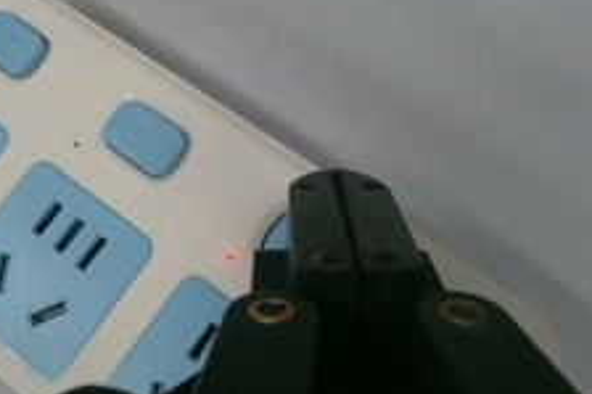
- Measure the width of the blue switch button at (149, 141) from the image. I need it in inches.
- ~0.5 inches
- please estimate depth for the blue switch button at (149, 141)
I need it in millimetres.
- ~120 millimetres
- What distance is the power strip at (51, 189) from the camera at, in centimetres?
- ~12.0 centimetres
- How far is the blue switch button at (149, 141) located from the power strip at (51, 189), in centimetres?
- ~2.3 centimetres
